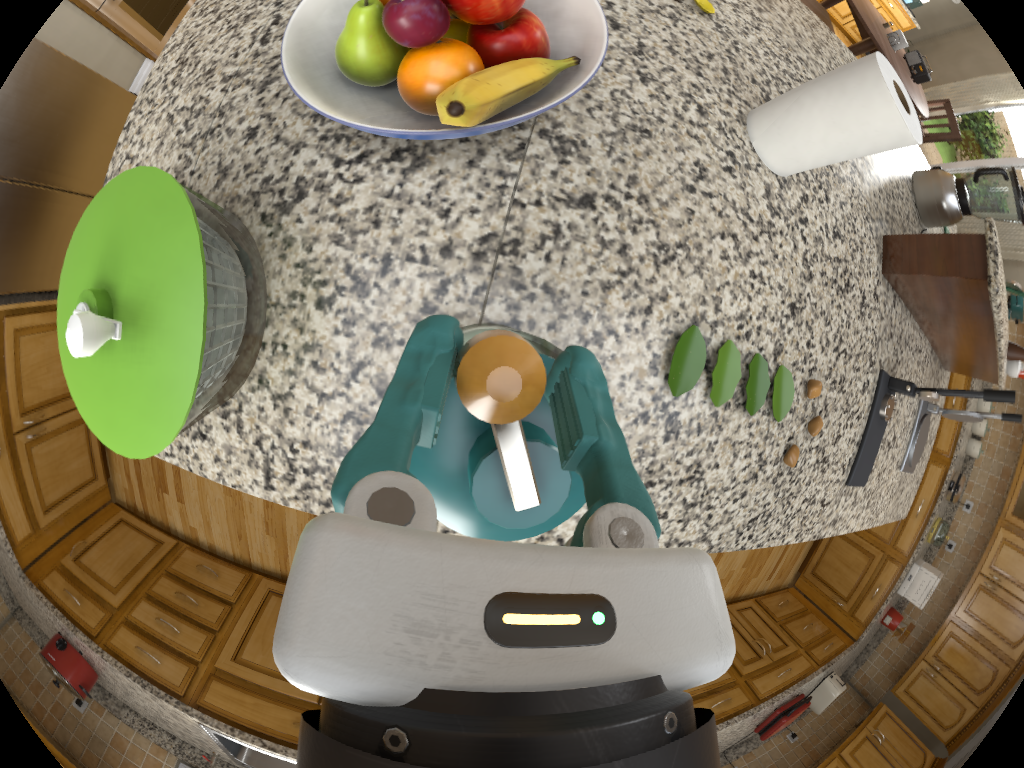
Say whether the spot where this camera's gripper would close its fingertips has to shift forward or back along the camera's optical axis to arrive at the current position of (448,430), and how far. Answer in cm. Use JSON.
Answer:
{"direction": "forward", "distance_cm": 5.3}

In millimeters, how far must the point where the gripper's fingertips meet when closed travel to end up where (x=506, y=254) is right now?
228

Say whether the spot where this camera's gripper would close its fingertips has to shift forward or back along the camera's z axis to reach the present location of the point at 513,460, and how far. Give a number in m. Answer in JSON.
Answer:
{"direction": "forward", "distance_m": 0.022}

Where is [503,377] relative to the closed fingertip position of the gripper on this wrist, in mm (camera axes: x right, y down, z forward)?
(0, 7, -27)

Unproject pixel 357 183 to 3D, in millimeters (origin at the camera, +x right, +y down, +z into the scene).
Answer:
(-149, -193, 283)

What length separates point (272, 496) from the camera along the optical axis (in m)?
0.332

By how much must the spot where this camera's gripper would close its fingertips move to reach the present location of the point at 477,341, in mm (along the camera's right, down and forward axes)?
(-8, -3, -23)

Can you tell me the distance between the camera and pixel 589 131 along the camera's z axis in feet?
0.996

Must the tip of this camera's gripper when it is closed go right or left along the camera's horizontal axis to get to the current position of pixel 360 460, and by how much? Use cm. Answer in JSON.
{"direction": "left", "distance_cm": 3.0}

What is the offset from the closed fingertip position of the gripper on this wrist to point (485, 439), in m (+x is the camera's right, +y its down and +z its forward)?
(-0.010, 0.035, 0.044)

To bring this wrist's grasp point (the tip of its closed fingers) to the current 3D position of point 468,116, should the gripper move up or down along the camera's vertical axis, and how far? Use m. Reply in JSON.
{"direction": "up", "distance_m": 0.155}

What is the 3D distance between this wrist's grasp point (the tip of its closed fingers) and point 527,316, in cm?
22.1

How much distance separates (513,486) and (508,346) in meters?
0.074

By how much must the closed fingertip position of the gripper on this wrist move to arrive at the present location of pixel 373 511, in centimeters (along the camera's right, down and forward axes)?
(-2.4, 3.2, -6.3)

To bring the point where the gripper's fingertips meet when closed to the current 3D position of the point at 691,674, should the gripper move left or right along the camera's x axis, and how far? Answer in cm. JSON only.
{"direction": "right", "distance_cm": 2.9}

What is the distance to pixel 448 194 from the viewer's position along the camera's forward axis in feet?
0.985

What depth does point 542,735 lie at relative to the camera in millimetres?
23

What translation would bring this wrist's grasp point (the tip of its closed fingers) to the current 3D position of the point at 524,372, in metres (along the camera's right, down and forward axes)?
(0.005, 0.006, -0.025)
